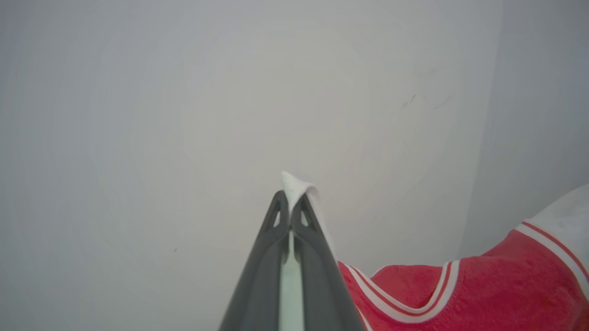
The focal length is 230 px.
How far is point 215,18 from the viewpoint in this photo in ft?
1.144

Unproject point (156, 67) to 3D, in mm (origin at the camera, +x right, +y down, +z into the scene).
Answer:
(-213, -144, 348)

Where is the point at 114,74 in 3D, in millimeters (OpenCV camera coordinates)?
(-276, -131, 340)

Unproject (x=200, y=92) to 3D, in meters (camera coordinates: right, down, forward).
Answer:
(-0.150, -0.108, 0.364)

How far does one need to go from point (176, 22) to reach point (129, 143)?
20.5 cm

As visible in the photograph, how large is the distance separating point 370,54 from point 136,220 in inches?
20.19

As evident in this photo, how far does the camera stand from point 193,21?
1.128ft

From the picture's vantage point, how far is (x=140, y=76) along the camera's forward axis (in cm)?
34.7

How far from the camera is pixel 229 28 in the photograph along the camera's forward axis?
0.356 metres

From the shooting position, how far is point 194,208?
39.8 cm

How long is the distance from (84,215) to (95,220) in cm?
1.9

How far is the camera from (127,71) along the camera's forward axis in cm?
34.3

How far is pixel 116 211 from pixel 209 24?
13.54 inches

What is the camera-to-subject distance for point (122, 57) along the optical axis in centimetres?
33.7

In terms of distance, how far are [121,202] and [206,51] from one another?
0.288 meters

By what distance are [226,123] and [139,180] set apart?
174 millimetres

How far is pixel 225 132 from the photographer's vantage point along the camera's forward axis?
0.384 metres

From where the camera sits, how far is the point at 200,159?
1.260 ft
